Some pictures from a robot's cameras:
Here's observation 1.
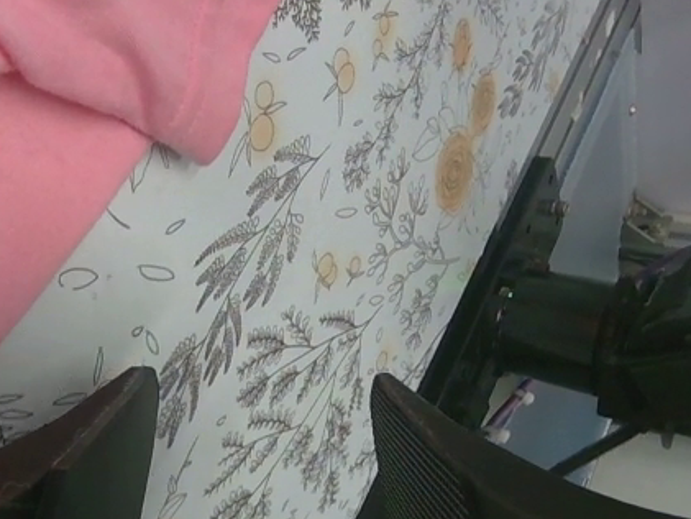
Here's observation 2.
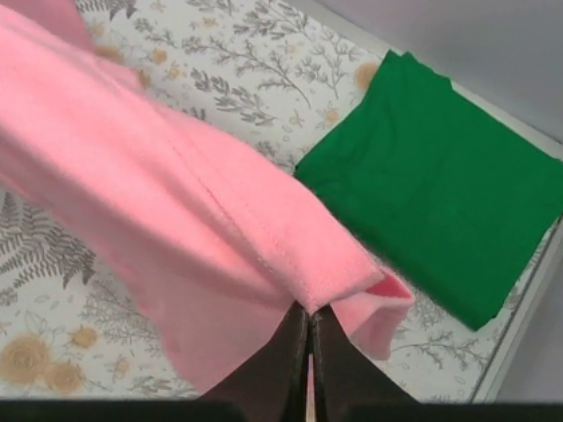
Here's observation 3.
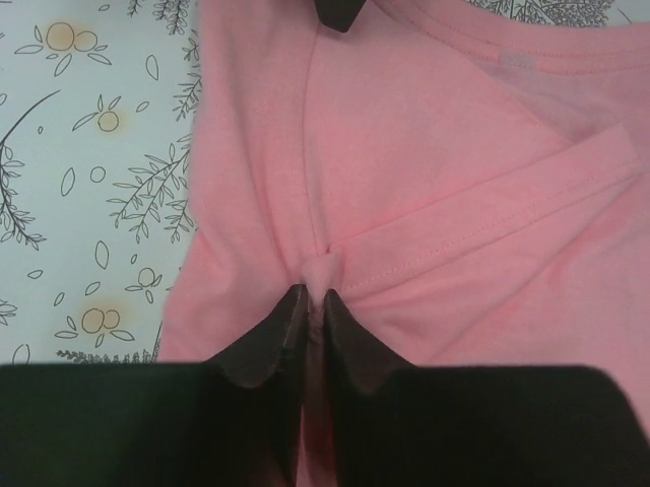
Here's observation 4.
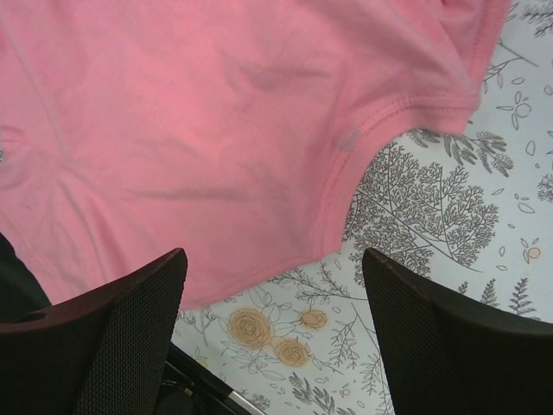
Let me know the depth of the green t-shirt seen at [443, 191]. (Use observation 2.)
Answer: Approx. 520 millimetres.
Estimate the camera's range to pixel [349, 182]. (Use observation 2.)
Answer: Approx. 520 millimetres.
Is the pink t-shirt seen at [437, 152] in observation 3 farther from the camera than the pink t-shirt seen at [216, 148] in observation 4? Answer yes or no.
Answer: No.
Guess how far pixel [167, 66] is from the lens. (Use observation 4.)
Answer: Approx. 241 millimetres.
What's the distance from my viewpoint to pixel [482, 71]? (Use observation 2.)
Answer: Approx. 576 millimetres.
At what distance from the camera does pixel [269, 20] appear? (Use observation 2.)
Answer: Approx. 610 millimetres.
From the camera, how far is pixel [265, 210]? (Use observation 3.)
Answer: Approx. 154 millimetres.
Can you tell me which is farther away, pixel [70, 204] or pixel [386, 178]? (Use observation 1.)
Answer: Pixel [386, 178].
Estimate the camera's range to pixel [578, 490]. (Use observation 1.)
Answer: Approx. 84 millimetres.
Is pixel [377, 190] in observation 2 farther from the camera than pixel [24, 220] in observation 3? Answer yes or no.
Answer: Yes.
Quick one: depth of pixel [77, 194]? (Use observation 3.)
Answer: Approx. 152 millimetres.
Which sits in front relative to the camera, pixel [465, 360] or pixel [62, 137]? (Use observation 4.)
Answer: Pixel [465, 360].
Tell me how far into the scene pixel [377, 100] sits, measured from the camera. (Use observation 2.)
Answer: Approx. 547 millimetres.
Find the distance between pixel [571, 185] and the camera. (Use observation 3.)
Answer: Approx. 165 millimetres.
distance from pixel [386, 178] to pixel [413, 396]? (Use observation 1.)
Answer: Approx. 149 millimetres.
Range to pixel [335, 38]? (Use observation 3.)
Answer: Approx. 171 millimetres.
